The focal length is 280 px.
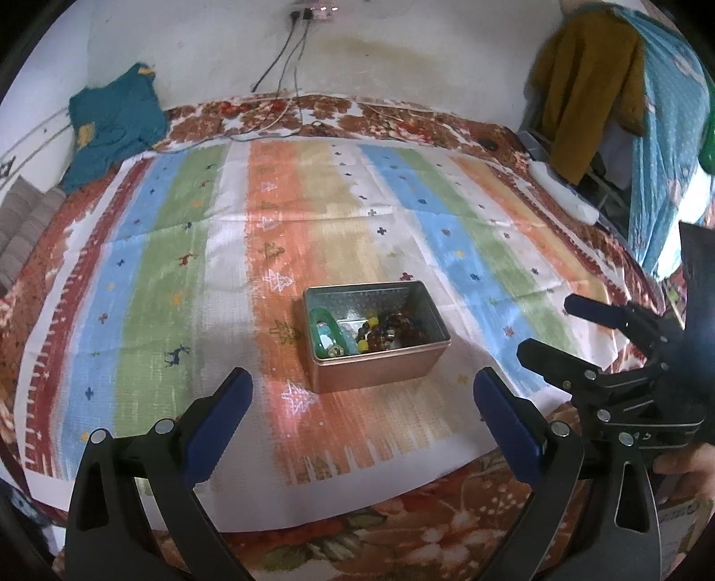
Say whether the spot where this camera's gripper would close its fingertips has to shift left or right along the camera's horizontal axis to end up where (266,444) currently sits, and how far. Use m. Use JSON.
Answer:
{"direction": "left", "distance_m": 0.090}

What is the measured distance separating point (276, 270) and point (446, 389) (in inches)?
10.79

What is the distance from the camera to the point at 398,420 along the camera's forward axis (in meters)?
0.264

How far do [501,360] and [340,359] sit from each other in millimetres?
244

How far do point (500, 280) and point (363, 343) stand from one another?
0.305m

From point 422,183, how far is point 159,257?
610 mm

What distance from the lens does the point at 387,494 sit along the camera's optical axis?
20.3 centimetres

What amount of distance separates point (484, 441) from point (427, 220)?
422mm

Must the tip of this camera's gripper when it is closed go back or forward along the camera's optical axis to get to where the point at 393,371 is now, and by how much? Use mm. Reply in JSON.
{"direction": "forward", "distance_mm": 147}

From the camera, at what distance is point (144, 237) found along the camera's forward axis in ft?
1.183

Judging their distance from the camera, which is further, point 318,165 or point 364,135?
point 364,135

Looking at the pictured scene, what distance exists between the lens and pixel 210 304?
31.0cm

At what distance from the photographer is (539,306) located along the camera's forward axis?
44.3 cm

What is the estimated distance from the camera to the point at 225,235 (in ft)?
1.303

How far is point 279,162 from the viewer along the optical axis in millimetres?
588

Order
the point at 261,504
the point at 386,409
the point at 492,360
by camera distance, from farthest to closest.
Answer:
1. the point at 492,360
2. the point at 386,409
3. the point at 261,504

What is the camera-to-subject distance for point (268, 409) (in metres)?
0.243

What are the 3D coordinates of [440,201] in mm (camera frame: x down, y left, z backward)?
(-223, -186, -610)

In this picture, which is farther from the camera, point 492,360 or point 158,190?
point 158,190

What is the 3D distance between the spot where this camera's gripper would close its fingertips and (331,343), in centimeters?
19.3

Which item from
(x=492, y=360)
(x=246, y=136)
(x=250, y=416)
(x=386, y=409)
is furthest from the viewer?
(x=246, y=136)

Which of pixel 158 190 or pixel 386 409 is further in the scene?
pixel 158 190

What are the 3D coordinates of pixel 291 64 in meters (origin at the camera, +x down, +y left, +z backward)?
(-0.894, 0.278, -0.760)

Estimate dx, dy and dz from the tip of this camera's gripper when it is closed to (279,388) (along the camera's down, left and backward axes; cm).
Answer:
(6.1, 8.5, -13.0)

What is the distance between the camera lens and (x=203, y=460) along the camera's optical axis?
0.209 ft

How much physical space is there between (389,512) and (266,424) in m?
0.142

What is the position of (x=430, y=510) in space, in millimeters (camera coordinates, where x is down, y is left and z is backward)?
(188, -59, -180)
